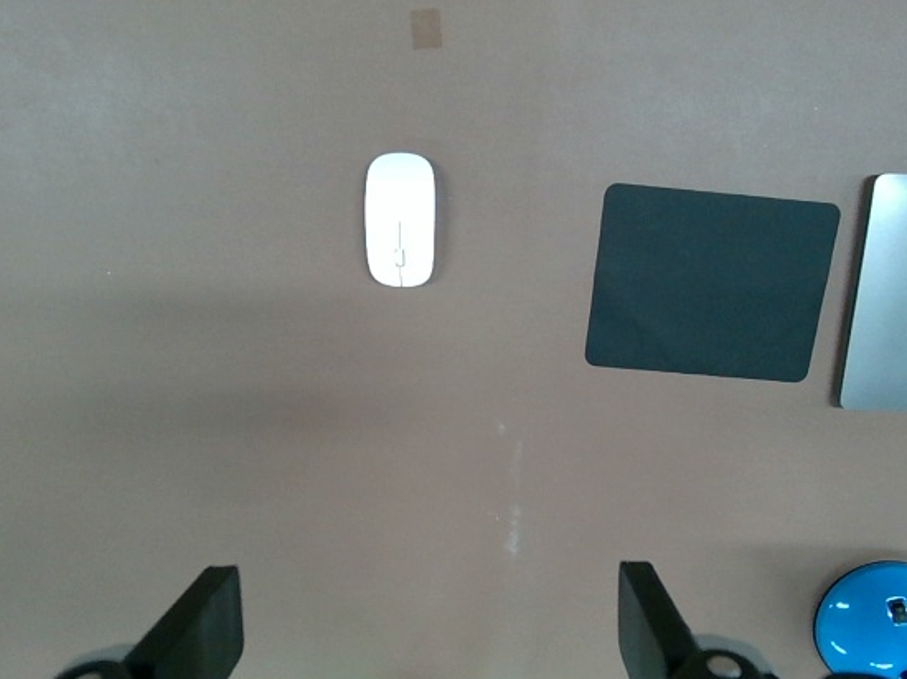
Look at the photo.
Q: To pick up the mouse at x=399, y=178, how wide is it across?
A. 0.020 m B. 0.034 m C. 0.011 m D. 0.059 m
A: D
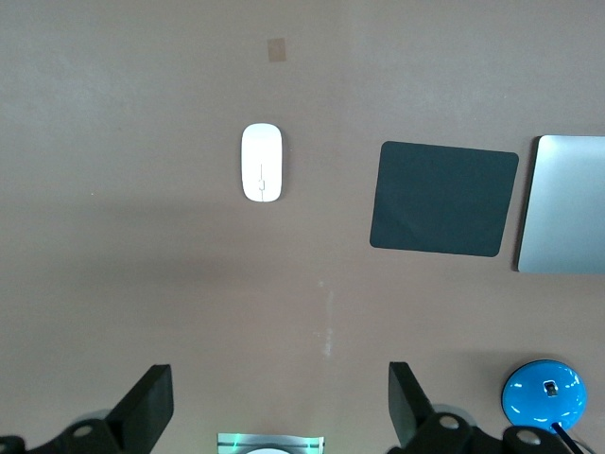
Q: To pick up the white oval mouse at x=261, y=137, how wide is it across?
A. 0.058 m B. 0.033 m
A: A
